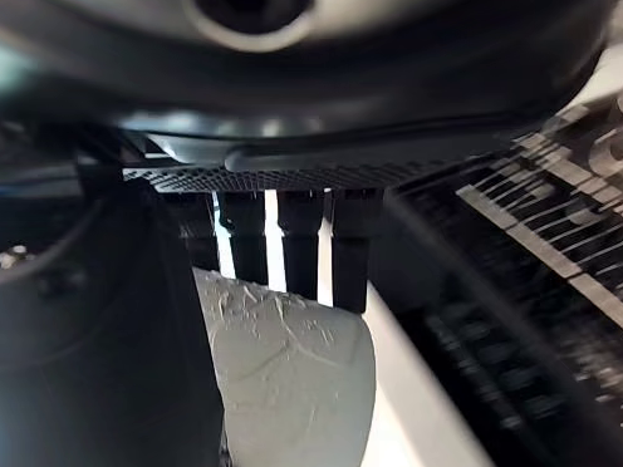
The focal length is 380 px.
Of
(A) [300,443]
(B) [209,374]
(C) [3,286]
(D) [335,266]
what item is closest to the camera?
(C) [3,286]

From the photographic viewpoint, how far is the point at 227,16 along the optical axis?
43mm

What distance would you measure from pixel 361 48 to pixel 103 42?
3.0 centimetres

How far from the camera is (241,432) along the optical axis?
0.101m

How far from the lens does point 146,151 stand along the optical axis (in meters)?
0.059

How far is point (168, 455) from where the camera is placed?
58 mm

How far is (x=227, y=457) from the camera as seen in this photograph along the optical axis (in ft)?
0.287

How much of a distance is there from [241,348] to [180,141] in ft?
0.222

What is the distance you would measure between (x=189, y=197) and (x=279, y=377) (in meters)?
0.067

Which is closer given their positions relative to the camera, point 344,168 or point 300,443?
point 344,168

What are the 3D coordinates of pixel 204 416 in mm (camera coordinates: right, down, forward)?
(-18, 31, 64)

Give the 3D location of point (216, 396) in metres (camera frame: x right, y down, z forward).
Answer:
(-0.018, 0.030, 0.068)

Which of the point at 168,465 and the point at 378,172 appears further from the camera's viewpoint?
the point at 378,172

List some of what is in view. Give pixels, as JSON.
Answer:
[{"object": "cup", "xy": [298, 401]}]

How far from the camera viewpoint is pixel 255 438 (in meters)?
0.102

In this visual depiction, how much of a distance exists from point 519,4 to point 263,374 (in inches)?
3.78

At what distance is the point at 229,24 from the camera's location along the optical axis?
44 mm

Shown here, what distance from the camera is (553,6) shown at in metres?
0.046
